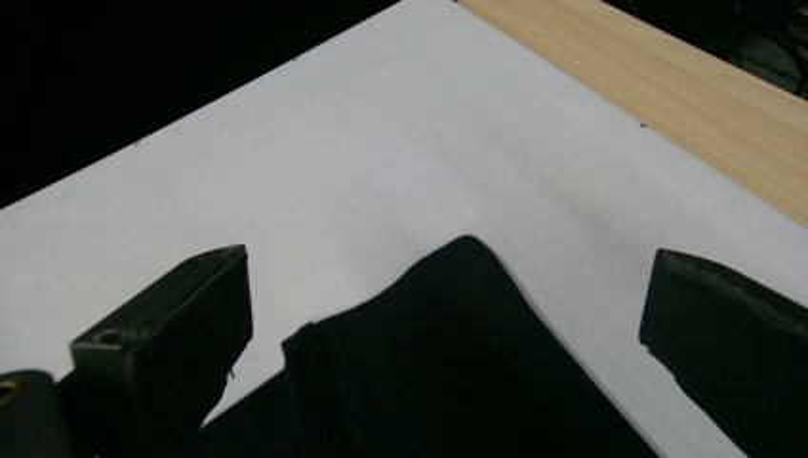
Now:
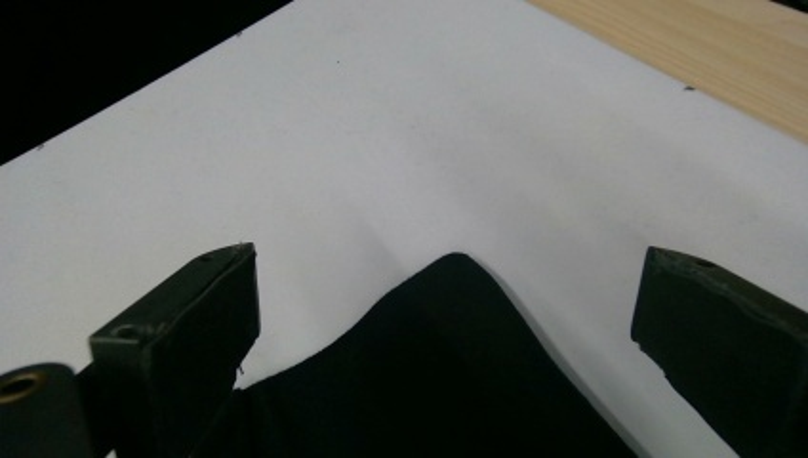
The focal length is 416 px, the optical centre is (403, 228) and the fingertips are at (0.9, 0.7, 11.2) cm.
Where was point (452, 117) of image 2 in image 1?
[467, 137]
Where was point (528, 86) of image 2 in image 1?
[526, 116]
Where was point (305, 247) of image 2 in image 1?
[349, 227]
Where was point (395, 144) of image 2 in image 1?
[422, 155]
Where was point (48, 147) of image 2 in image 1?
[143, 144]
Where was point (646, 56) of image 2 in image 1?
[619, 96]
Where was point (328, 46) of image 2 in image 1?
[369, 75]
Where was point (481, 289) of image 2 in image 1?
[489, 268]
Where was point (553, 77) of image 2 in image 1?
[544, 110]
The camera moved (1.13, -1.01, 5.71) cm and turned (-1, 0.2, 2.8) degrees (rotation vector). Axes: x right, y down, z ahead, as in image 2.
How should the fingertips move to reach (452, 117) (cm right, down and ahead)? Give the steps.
In image 1: (467, 137)
Lens distortion: small
Without the rotation = (467, 137) rotated by (1, -0.2, -2.8) degrees = (461, 126)
Disparity in x = 461 - 452 = 9 px, too small to triangulate
Estimated depth ≈ 18.0 cm
Right of the camera = (x - centre x) · depth / focal length = (452 - 403) · 18.0 / 416 = 2.1 cm
Down from the camera = (y - centre y) · depth / focal length = (117 - 228) · 18.0 / 416 = -4.8 cm
From the fingertips = (right, down, depth) - fingertips = (2.1, -4.8, 18.0) - (0.9, 0.7, 11.2) = (1.2, -5.5, 6.8) cm
Between the fingers? no
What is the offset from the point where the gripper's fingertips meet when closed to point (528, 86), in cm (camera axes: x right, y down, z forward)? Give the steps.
In image 1: (526, 116)
Lens distortion: small
Without the rotation = (526, 116) rotated by (1, -0.2, -2.8) degrees = (519, 102)
Disparity in y = 102 - 86 = 16 px
Pixels from centre = 102 - 228 = -126 px
Depth = (focal length · move down - pixels from centre · move ahead) / disparity = (416 · (-1.01) - (-126) · 5.71) / 16 = (-420.16 - (-719.46)) / 16 = 299.3 / 16 = 18.7 cm
Right of the camera = (x - centre x) · depth / focal length = (528 - 403) · 18.7 / 416 = 5.6 cm
Down from the camera = (y - centre y) · depth / focal length = (86 - 228) · 18.7 / 416 = -6.4 cm
From the fingertips = (right, down, depth) - fingertips = (5.6, -6.4, 18.7) - (0.9, 0.7, 11.2) = (4.7, -7.1, 7.5) cm
Between the fingers? no
